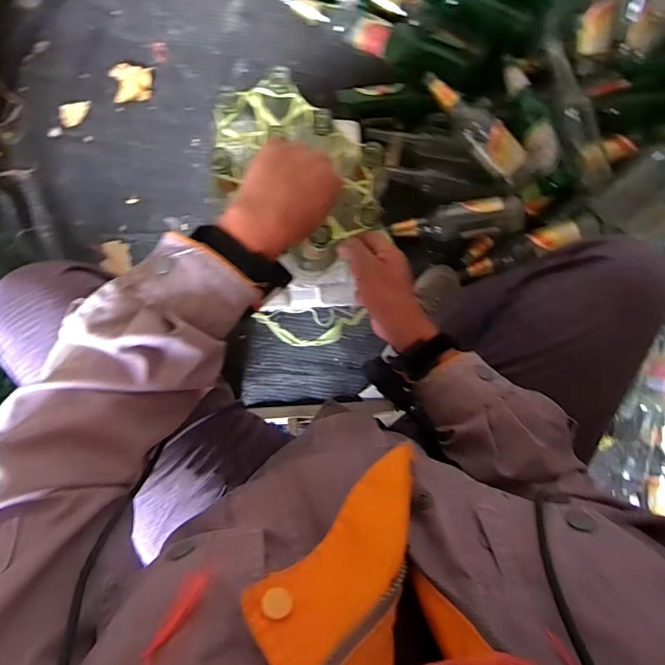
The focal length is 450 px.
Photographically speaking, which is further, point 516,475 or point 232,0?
point 232,0

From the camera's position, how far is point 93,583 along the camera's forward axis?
264 mm

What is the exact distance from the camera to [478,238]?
0.904 m

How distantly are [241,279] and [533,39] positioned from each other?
844 mm

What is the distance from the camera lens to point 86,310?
0.345 m

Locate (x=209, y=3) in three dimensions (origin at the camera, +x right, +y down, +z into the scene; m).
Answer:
(-0.238, -0.638, 0.867)

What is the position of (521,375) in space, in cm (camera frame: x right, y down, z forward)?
(20.4, 4.6, 48.5)

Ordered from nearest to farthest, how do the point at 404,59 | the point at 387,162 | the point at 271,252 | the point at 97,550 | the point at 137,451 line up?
the point at 97,550 < the point at 137,451 < the point at 271,252 < the point at 404,59 < the point at 387,162

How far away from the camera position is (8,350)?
0.402 m

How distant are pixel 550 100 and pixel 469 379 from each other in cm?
68.0

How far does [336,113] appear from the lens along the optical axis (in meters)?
0.863

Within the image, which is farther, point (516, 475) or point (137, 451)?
point (516, 475)

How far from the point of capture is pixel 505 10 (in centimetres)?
82.8

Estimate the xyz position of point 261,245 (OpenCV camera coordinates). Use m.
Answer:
(-0.061, -0.075, 0.383)

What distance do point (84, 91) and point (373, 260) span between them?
2.403 ft

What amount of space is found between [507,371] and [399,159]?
0.585m

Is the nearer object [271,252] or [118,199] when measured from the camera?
[271,252]

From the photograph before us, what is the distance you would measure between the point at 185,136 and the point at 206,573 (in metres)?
0.852

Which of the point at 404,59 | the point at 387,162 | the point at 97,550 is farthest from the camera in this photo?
the point at 387,162

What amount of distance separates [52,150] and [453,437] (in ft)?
2.897

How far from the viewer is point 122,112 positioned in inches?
33.93

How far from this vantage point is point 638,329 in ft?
1.425

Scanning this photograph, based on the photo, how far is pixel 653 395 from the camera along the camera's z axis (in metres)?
0.933
